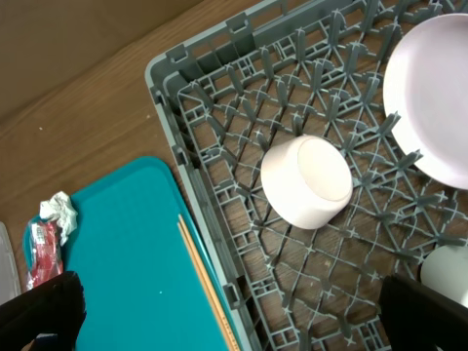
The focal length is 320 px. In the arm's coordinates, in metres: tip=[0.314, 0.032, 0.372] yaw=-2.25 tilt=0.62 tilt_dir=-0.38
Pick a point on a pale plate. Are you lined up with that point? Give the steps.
Pale plate: at (464, 97)
Going straight down, the gripper lands at: (287, 239)
Offset right in the image ≈ 0.193 m
Offset up in the image ≈ 0.152 m
Image right, in the arm's axes = (cos(yaw), sin(yaw)) = (cos(-2.25), sin(-2.25)) = (-0.628, -0.778)
Image up, in the arm's axes = (-sin(yaw), cos(yaw)) = (0.778, -0.628)
Move = offset right × image right + offset up × image up = 0.193 × (-0.628, -0.778) + 0.152 × (0.778, -0.628) = (-0.003, -0.246) m
Target = tip + move = (0.314, 0.032) + (-0.003, -0.246) = (0.311, -0.214) m
Length of the move = √((-0.003)² + (-0.246)²) = 0.246 m
Lined up (within 0.02 m)? 0.246 ≥ 0.02, so no
